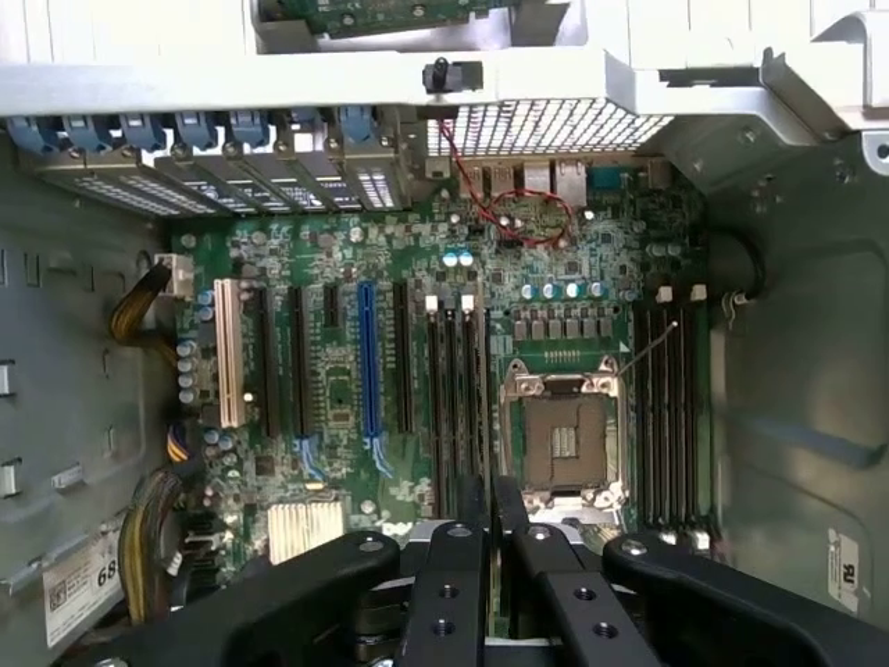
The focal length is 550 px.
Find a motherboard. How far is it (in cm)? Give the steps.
Location: (375, 357)
Endpoints: (181, 402), (706, 337)
Size in the image = √((706 - 181)² + (402 - 337)²) = 529 px
True size ≈ 31.9 cm
Distance = focal length × true size / size in the image = 550 × 31.9 / 529 = 33.2 cm
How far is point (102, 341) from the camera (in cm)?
26.9
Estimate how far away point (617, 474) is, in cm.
33.6
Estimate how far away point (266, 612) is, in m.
0.08
